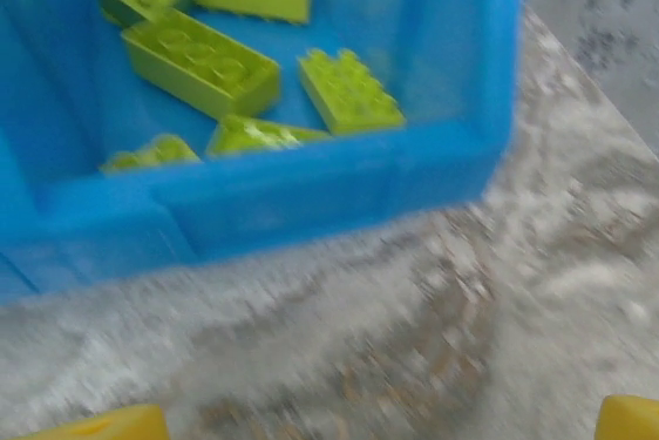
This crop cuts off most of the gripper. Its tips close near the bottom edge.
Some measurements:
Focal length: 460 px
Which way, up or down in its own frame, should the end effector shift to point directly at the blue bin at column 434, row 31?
Up.
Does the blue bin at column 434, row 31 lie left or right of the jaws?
Right.
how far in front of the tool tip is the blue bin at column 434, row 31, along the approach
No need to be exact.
11 centimeters.
